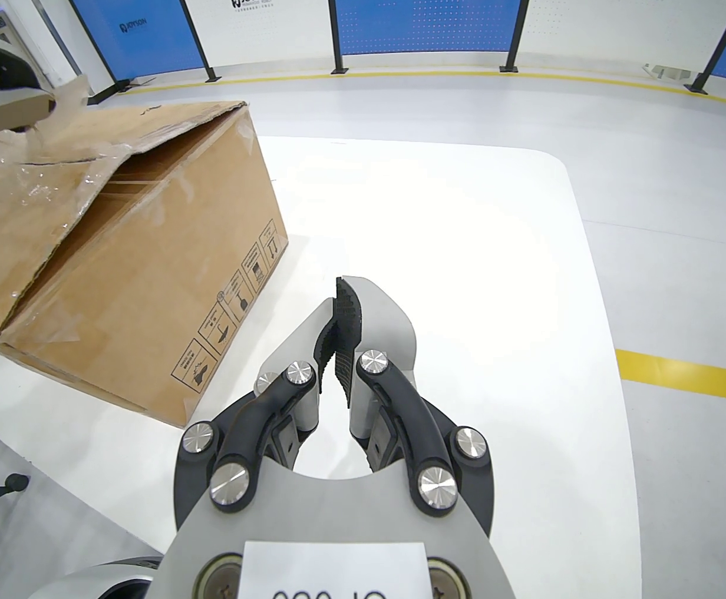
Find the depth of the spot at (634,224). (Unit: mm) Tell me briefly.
Estimated at 1183 mm.
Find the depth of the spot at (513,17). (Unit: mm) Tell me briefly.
Estimated at 1971 mm.
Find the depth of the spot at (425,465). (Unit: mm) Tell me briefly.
Estimated at 63 mm.
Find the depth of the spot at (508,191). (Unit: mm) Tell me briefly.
Estimated at 396 mm.
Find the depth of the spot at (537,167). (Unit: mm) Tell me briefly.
Estimated at 425 mm.
